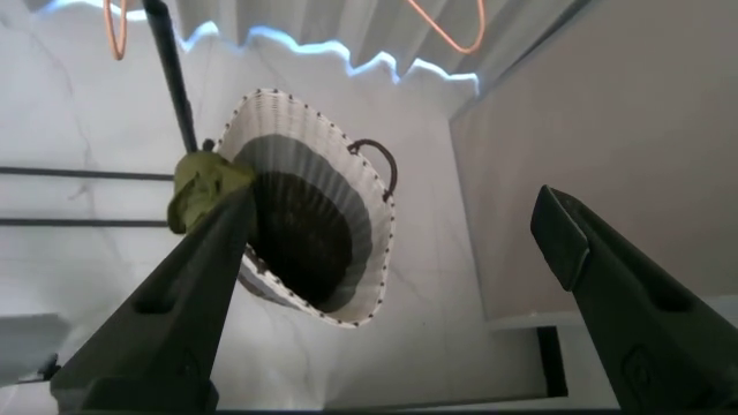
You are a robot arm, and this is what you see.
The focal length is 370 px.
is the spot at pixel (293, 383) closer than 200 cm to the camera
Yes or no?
Yes
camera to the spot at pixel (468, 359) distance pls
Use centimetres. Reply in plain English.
Looks like 120.2 cm.
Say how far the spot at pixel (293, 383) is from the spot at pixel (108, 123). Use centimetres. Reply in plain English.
It comes to 93.6 cm.
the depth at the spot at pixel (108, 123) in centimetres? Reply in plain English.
It's 109.8 cm away.
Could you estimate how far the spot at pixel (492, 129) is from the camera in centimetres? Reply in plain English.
Approximately 128.8 cm.
